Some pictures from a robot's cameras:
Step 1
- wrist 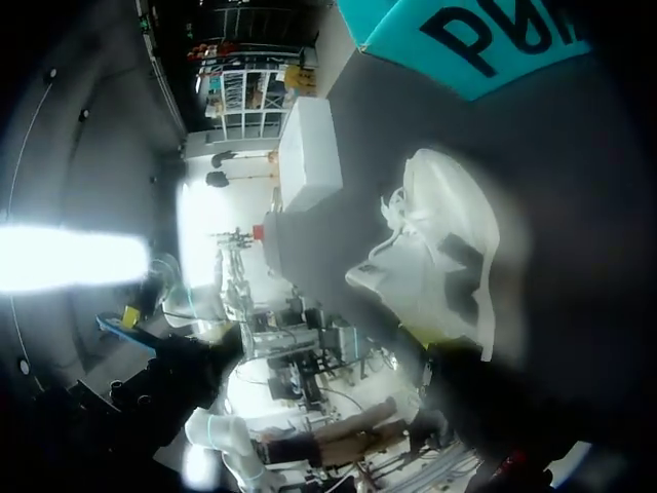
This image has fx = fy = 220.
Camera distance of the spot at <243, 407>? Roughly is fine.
About 3.9 m.

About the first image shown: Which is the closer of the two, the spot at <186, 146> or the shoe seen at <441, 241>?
Closer: the shoe seen at <441, 241>

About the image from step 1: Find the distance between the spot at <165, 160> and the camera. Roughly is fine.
The spot at <165, 160> sits about 4.0 m away.

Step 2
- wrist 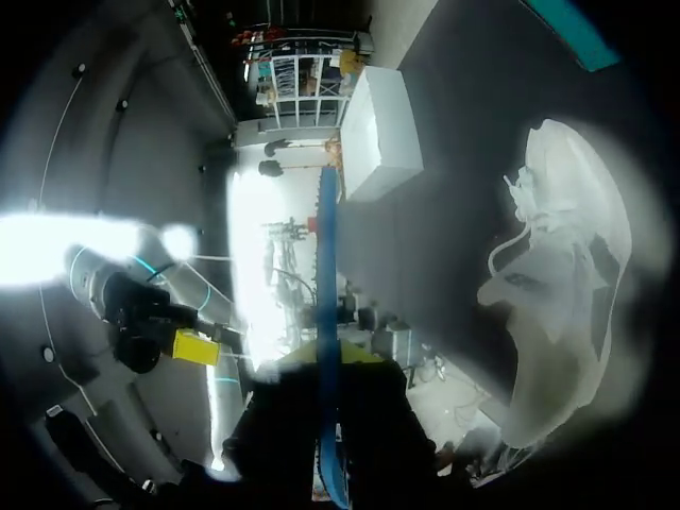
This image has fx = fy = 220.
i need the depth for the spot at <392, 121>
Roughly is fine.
Looks like 0.4 m.

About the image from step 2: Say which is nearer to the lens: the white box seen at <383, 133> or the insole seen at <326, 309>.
The insole is closer.

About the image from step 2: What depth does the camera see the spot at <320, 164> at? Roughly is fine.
4.6 m, roughly.

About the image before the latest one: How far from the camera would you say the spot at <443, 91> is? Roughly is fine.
Roughly 0.2 m from the viewpoint.

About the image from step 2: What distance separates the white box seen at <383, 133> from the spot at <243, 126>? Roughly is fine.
Best guess: 5.5 m.

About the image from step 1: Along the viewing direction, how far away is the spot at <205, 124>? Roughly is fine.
It's roughly 4.3 m from the lens.

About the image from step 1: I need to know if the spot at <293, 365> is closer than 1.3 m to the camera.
no

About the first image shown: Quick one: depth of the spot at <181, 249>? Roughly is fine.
Close to 4.1 m.

